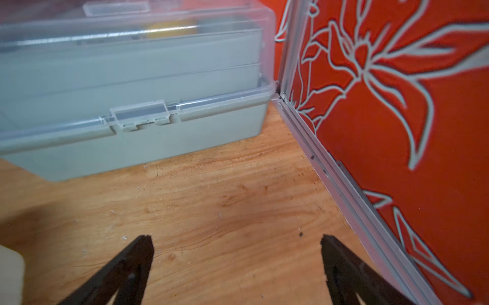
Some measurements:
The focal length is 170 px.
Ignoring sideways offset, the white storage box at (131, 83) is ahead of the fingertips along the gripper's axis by 208 mm.
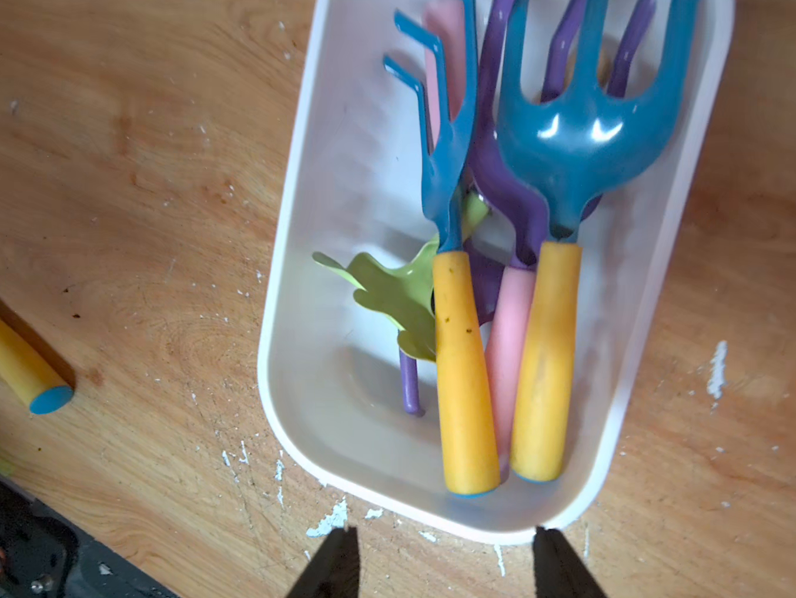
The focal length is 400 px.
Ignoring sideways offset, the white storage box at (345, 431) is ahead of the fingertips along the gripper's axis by 110 mm.
